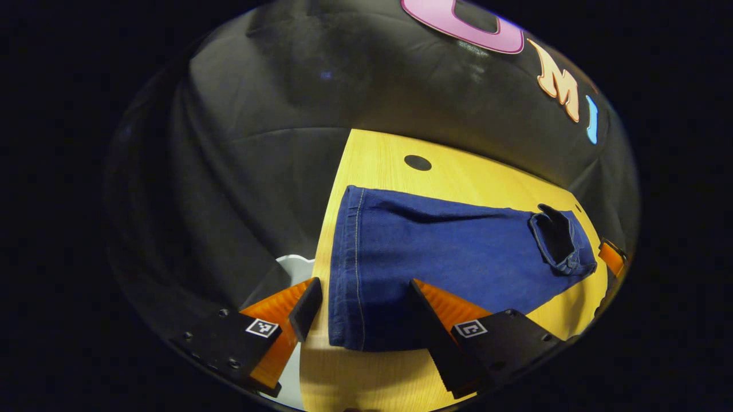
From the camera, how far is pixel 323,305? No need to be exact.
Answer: Approximately 0.13 m.
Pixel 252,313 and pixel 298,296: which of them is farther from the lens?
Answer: Pixel 298,296.
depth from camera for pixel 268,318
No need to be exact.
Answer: Approximately 0.07 m.
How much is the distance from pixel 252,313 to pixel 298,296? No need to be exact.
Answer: Approximately 0.04 m.
